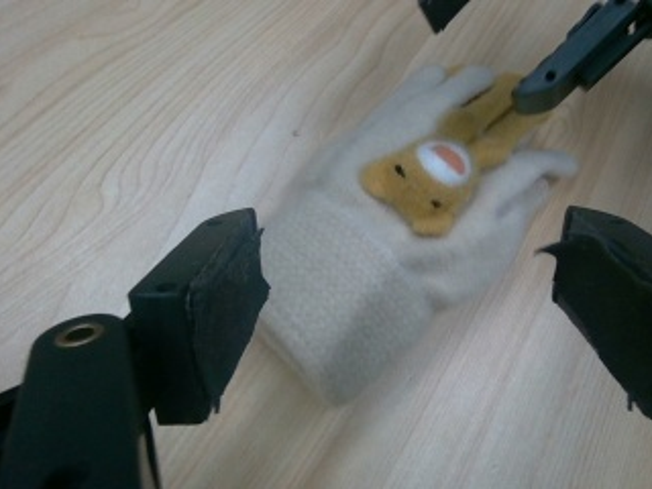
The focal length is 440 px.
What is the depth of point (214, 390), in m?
0.081
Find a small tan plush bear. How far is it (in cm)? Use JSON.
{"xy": [422, 178], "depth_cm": 16.6}
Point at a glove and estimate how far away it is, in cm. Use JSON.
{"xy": [365, 278], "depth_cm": 16.1}
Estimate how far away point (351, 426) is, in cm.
17.7
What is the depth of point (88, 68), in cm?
22.1
